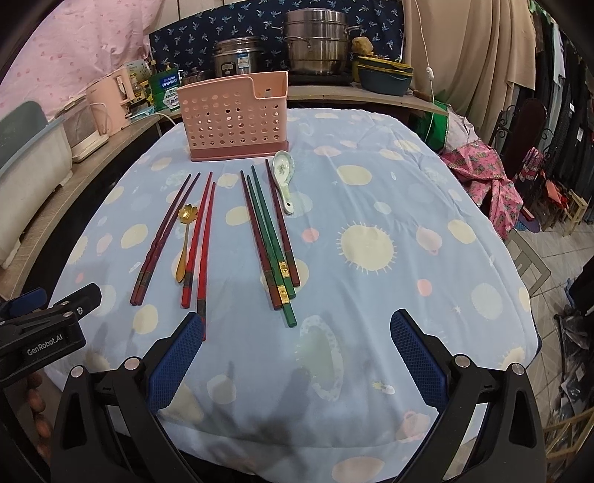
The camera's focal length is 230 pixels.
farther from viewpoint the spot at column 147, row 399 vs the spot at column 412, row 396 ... spot at column 412, row 396
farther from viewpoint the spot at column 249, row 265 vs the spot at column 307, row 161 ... spot at column 307, row 161
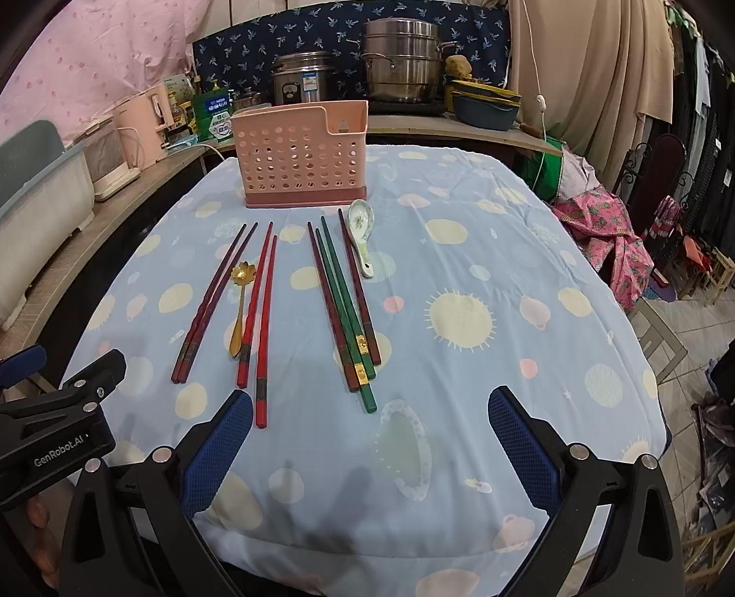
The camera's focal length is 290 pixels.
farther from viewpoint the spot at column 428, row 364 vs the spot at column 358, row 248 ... spot at column 358, row 248
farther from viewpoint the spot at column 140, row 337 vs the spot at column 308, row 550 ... spot at column 140, row 337
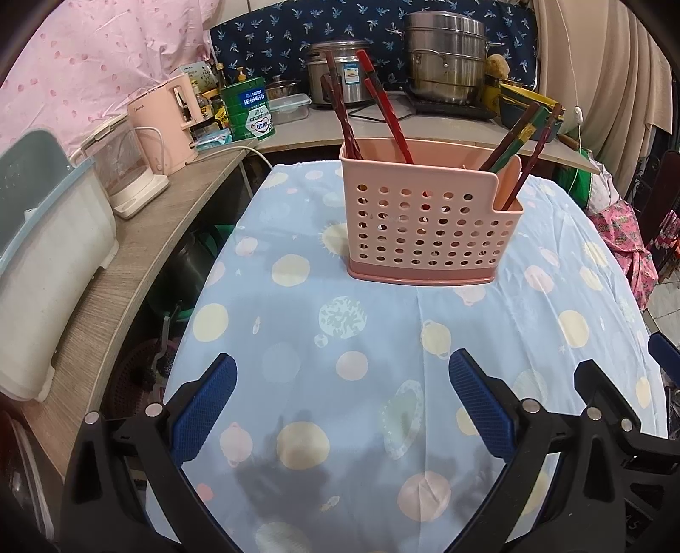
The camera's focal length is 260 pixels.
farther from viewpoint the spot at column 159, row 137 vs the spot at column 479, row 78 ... spot at column 479, row 78
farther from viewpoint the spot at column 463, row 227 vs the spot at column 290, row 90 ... spot at column 290, row 90
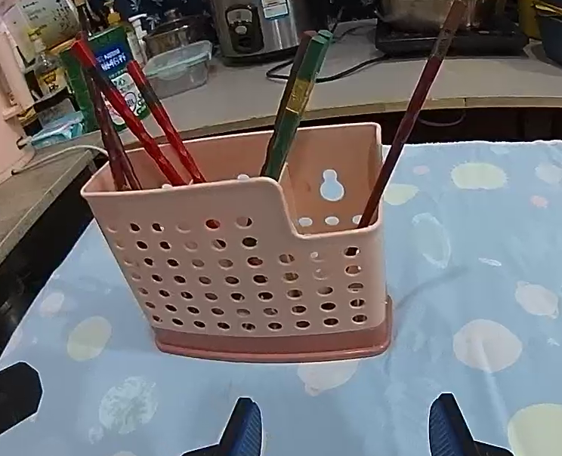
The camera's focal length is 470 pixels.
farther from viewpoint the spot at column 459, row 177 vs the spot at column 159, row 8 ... spot at column 159, row 8
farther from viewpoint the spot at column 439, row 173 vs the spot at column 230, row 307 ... spot at column 439, row 173
